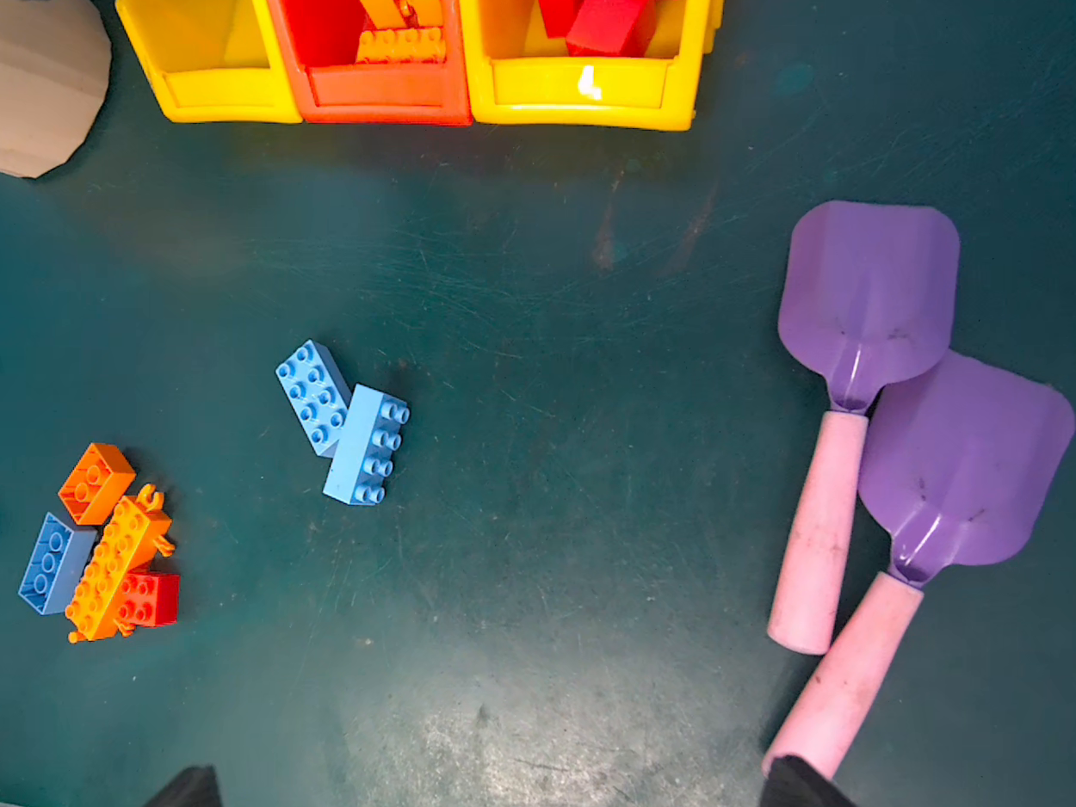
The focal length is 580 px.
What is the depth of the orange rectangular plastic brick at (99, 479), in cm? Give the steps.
Physical size ≈ 5.9 cm
Edges: (74, 518), (119, 450)
Size in the image = √((119 - 74)² + (518 - 450)²) = 82 px
Depth = focal length · physical size / size in the image = 580 · 5.9 / 82 = 41.7 cm
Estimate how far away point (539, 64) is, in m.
0.300
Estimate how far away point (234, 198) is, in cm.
42.1
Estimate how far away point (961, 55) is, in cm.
27.3
